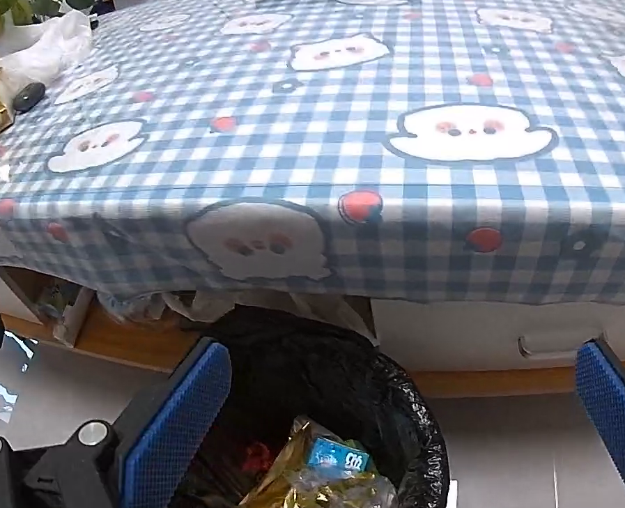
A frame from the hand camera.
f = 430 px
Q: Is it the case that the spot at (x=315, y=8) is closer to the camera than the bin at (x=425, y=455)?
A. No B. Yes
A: A
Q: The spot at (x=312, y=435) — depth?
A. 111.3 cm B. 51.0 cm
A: B
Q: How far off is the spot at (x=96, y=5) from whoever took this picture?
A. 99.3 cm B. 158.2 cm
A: B
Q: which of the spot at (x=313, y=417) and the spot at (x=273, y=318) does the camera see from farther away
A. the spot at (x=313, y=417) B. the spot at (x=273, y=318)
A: A
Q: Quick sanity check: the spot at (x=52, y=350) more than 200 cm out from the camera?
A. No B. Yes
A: A
